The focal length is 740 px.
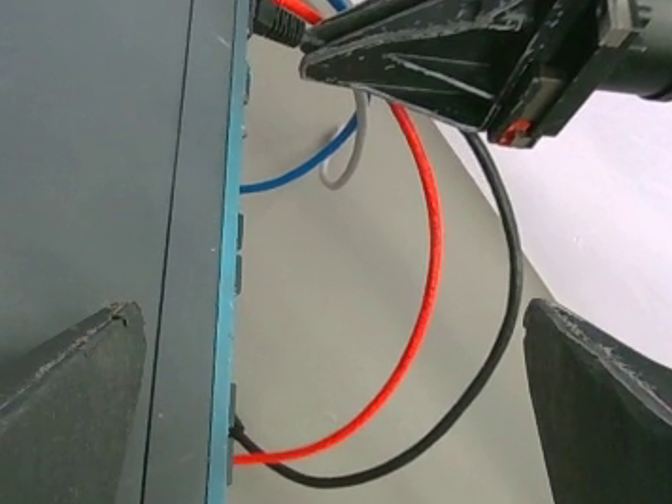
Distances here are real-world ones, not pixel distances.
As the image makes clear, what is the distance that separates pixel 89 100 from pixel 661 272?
74.1cm

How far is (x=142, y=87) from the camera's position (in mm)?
198

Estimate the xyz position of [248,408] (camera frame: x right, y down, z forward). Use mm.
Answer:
(-63, 112, 533)

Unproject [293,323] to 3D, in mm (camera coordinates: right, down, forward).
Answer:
(-34, 57, 591)

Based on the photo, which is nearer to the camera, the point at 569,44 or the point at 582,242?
the point at 569,44

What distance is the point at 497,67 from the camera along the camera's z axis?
277 millimetres

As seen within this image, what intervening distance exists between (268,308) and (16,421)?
0.491 meters

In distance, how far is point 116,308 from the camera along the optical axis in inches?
5.46

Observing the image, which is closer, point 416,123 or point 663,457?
point 663,457

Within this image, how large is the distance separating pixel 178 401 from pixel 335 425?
0.416 meters

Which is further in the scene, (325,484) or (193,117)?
(325,484)

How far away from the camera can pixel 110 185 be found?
0.180m

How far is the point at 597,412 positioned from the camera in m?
0.107

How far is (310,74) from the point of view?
0.989 feet

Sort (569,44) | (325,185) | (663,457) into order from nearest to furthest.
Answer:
(663,457)
(569,44)
(325,185)

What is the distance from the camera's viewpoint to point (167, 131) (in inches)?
7.81

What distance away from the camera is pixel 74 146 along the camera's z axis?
0.178m

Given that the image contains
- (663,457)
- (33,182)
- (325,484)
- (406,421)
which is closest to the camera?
(663,457)

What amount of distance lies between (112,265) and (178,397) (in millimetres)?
34

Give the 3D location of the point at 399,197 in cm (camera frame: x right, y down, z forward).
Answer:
(6.3, -5.5, 73.5)

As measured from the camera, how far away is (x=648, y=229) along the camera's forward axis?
78.7cm

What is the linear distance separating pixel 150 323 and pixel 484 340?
585 millimetres
